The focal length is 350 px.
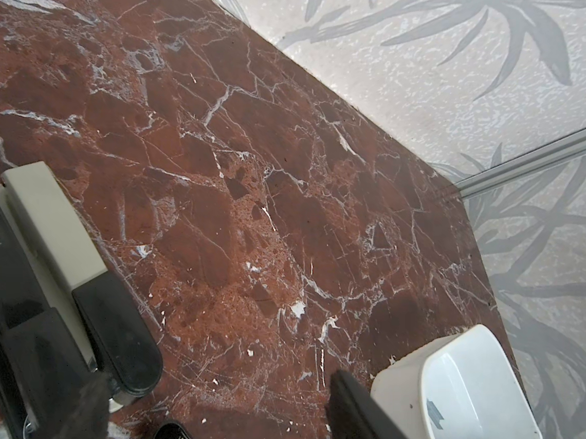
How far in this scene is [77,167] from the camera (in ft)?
0.774

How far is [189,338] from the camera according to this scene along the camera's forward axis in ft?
0.868

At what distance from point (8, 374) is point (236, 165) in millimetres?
263

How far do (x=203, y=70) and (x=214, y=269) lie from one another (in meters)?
0.222

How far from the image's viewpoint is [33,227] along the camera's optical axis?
6.70 inches

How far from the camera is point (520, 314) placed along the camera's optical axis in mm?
833

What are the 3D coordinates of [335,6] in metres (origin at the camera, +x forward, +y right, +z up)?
(0.530, 0.060, 0.303)

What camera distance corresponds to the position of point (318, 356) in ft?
1.201

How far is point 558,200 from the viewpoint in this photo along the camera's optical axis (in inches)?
33.29

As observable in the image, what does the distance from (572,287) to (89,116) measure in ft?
2.911

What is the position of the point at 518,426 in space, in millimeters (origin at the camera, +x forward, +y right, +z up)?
(513, 265, -235)

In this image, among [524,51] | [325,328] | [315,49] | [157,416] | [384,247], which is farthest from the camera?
[524,51]

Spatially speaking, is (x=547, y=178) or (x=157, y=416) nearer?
(x=157, y=416)

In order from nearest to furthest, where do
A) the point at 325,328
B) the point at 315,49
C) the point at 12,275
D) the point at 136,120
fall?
the point at 12,275 < the point at 136,120 < the point at 325,328 < the point at 315,49

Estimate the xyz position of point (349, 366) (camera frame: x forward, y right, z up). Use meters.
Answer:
(0.395, 0.053, -0.143)

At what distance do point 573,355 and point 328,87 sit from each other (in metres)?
0.632

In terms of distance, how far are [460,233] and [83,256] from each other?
0.756 metres

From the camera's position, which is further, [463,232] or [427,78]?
[463,232]

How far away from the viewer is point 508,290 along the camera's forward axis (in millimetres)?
857

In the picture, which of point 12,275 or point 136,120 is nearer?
point 12,275

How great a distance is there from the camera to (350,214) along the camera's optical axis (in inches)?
19.99

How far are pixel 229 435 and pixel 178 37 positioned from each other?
37.0cm

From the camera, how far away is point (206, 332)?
27.7 cm
